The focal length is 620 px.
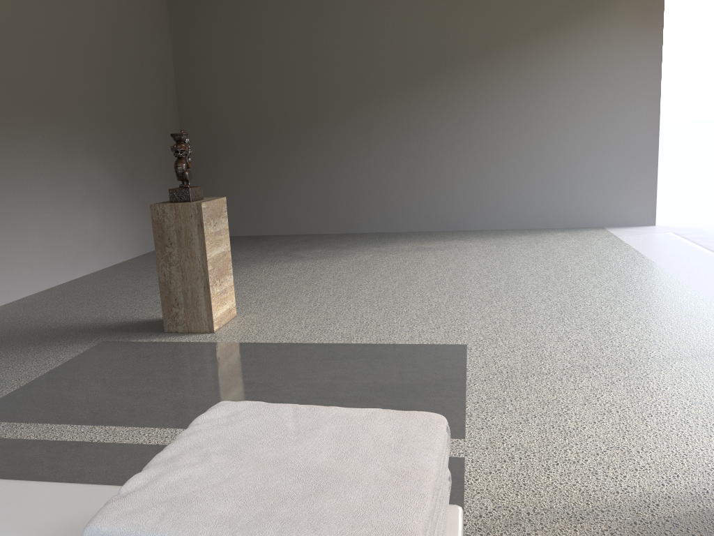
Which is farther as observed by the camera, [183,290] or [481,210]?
[481,210]

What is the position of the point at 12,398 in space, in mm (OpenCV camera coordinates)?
(-1415, 563, 2542)

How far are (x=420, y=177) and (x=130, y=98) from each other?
2.93m

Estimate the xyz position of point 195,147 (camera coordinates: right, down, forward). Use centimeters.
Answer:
(-178, -126, 680)

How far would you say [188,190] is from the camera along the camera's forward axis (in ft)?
10.6

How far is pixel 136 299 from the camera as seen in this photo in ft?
13.6

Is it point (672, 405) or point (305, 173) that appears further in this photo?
point (305, 173)

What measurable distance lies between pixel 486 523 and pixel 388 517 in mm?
1140

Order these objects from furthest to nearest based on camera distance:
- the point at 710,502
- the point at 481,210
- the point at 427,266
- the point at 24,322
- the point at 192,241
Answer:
the point at 481,210 > the point at 427,266 > the point at 24,322 > the point at 192,241 > the point at 710,502

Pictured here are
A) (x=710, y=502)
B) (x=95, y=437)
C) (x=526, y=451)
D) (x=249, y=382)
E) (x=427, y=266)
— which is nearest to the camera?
(x=710, y=502)

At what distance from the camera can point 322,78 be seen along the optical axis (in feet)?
21.0

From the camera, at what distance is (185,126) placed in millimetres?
6777

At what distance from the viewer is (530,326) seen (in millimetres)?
3128

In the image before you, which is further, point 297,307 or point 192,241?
point 297,307

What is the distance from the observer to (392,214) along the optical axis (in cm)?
656

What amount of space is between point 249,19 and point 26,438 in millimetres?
5287

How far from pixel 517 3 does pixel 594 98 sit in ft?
3.85

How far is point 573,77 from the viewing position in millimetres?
5981

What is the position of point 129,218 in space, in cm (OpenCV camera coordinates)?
(-212, -41, 576)

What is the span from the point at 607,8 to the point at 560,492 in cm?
542

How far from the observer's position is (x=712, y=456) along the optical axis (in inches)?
71.8

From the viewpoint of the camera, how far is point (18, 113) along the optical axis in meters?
4.37

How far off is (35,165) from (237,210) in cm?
255
